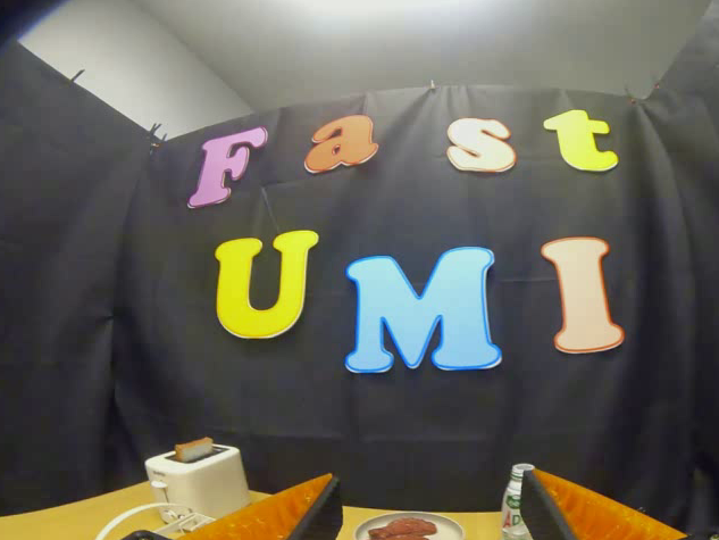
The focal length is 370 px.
Distance from camera: which is greater, the spot at (382, 518) or the spot at (257, 379)?
Answer: the spot at (257, 379)
From the camera's point of view, which is nearer: the spot at (651, 310) or the spot at (523, 152)?
Answer: That's the spot at (651, 310).
Between the spot at (257, 379) and the spot at (382, 518), how far is it? No need to be exact.
Answer: Best guess: 483 mm.
